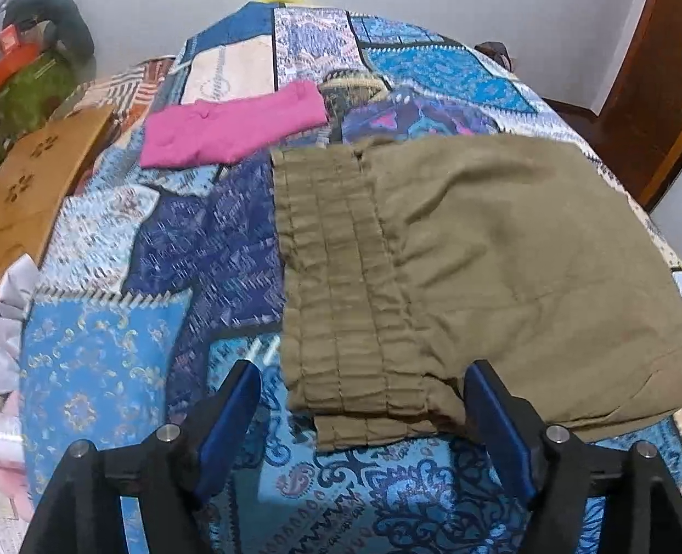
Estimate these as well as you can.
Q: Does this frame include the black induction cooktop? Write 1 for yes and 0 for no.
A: 0
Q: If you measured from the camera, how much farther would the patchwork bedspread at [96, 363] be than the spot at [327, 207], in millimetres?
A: 35
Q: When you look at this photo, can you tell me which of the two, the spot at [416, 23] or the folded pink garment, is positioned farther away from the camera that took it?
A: spot at [416, 23]
